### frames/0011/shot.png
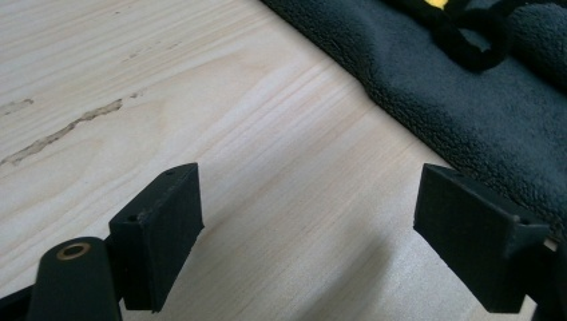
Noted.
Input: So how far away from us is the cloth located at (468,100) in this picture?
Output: About 5.5 in.
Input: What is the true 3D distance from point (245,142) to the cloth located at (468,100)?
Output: Somewhere around 4.3 in.
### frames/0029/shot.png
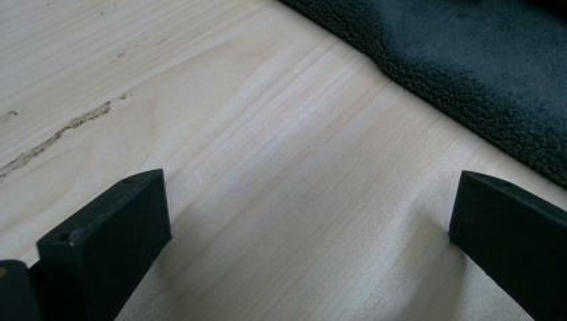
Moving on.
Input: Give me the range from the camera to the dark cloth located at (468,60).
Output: It's about 4.8 in away.
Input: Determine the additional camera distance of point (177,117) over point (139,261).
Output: Estimated 1.9 in.
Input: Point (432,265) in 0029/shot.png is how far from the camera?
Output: Around 3.7 in.
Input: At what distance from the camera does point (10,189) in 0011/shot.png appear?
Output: Estimated at 4.3 in.
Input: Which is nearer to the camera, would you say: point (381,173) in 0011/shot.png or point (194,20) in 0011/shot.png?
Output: Closer: point (381,173) in 0011/shot.png
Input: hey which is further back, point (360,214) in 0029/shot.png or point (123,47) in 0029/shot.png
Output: Point (123,47) in 0029/shot.png is further away.
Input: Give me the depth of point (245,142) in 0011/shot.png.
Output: 5.0 in, roughly.
